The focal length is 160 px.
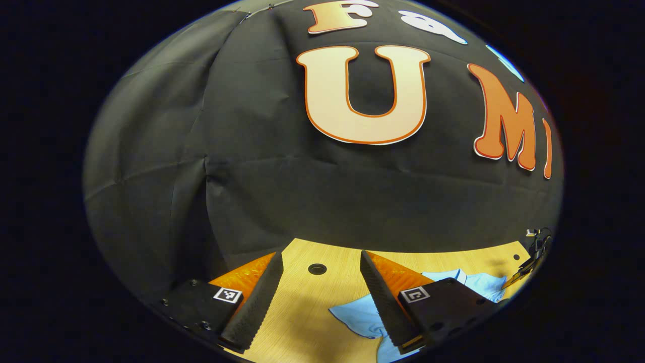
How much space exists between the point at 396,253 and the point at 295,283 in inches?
13.16

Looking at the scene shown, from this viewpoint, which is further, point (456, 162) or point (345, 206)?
point (345, 206)

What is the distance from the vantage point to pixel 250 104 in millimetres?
387

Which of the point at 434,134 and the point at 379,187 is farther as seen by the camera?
the point at 379,187

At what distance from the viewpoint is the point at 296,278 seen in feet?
1.20

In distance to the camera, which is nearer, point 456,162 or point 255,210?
point 456,162

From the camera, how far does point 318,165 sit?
439mm

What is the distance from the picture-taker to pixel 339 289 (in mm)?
326

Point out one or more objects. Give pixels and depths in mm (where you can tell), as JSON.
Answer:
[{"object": "shirt", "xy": [363, 317]}, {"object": "black cloth wall", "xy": [252, 176], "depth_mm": 450}]

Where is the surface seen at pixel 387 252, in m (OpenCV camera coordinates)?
(0.217, 0.255, 0.459)

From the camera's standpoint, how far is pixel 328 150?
41.3cm

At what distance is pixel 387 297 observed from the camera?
0.229ft

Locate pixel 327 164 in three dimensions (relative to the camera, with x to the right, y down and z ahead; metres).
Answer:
(0.015, -0.062, 0.427)

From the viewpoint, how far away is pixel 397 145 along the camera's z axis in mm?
338

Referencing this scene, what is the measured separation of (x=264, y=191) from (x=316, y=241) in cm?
26.5

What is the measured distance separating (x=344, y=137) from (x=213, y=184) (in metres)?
0.41

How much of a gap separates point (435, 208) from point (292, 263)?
44.4cm

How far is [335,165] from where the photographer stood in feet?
1.38
